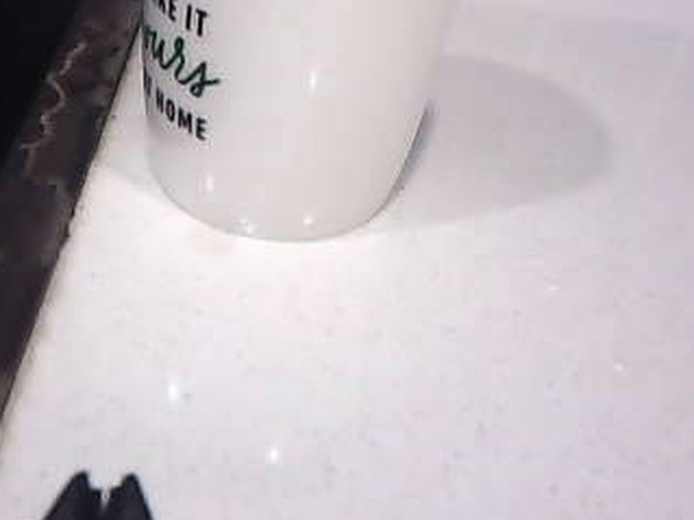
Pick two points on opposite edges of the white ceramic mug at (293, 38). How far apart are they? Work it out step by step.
True size: about 7.9 cm
Edges: (144, 22), (438, 54)
Size in pixels = sqrt((438 - 144)^2 + (54 - 22)^2) = 296 px
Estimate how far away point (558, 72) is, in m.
0.38
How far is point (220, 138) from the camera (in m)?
0.27
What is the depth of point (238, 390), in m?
0.23
